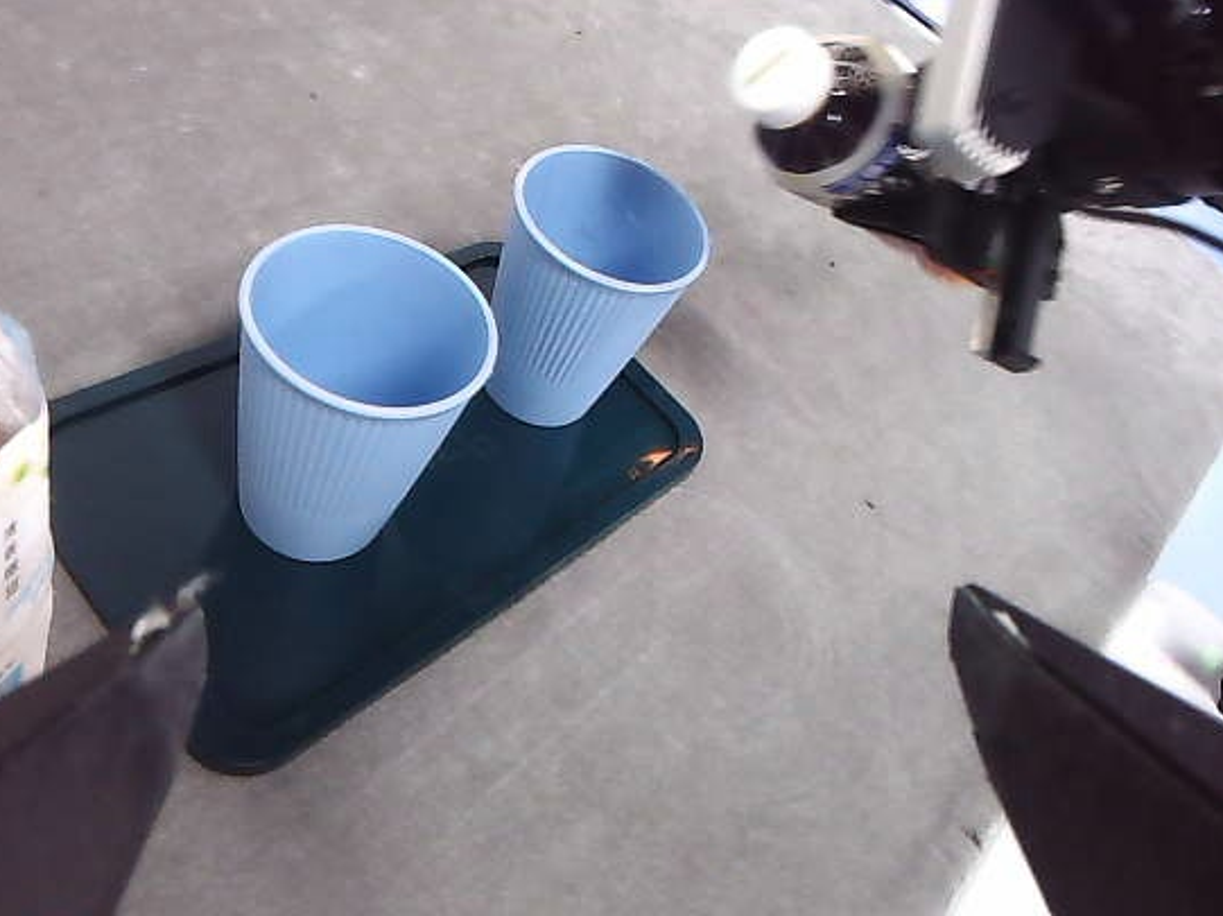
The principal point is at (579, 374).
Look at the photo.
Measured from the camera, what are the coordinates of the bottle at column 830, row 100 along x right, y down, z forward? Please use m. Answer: 0.086, -0.094, 0.351
